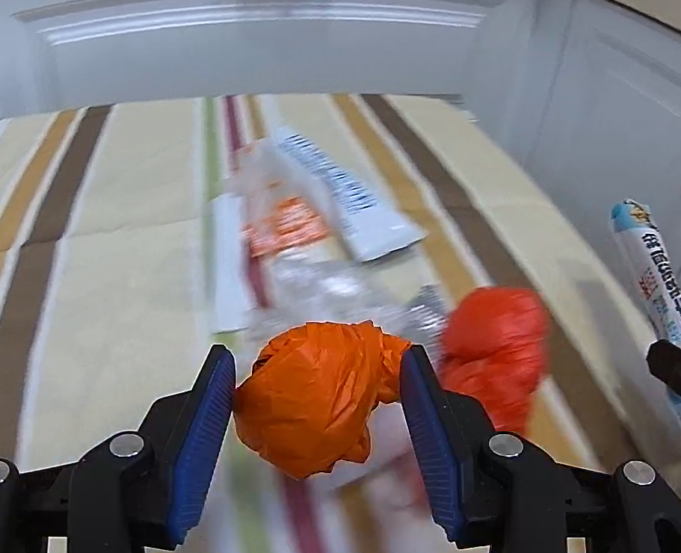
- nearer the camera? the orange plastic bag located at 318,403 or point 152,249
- The orange plastic bag located at 318,403.
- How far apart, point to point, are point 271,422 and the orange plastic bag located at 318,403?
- 13 mm.
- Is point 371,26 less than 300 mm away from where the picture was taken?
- No.
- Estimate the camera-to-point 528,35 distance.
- 638 mm.
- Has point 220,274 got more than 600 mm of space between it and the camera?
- No.
